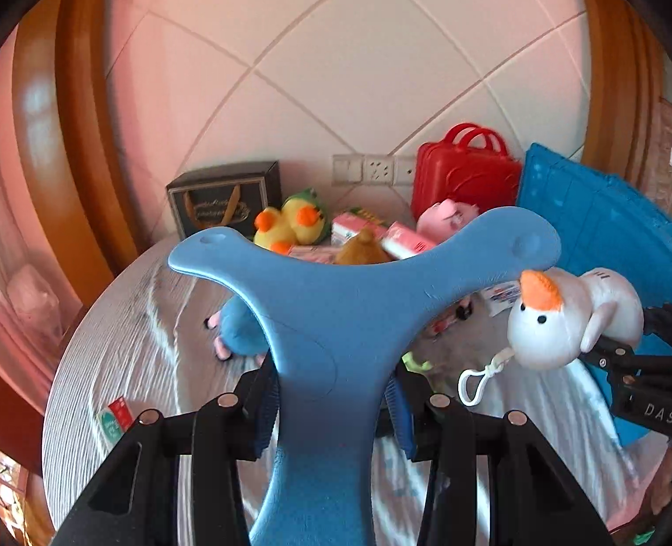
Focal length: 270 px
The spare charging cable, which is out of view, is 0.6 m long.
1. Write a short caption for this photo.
Gripper holding a blue object above a toy-covered table
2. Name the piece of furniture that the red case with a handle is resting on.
A cloth-covered table
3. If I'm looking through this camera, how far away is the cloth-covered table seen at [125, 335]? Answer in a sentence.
I'd say 15.9 inches.
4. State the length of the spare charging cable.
The spare charging cable is 0.6 m long.
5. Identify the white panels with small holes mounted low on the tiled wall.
Electrical wall sockets
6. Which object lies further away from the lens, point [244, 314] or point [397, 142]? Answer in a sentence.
Point [397, 142] is farther.
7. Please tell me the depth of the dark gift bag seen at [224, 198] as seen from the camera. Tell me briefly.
22.2 inches, roughly.
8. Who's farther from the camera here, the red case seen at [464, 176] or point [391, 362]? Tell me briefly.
Farther: the red case seen at [464, 176]
